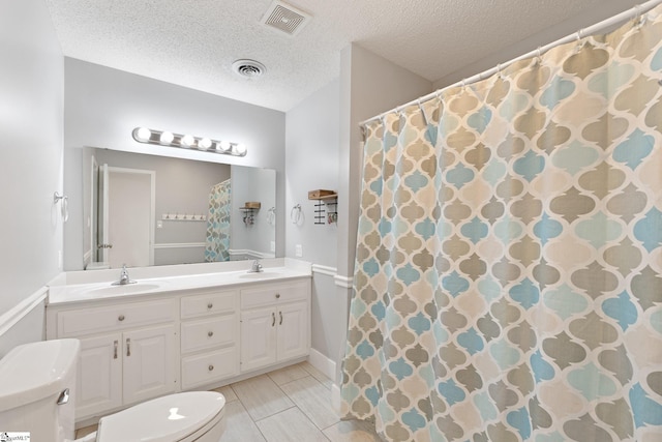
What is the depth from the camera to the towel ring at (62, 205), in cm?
198.8
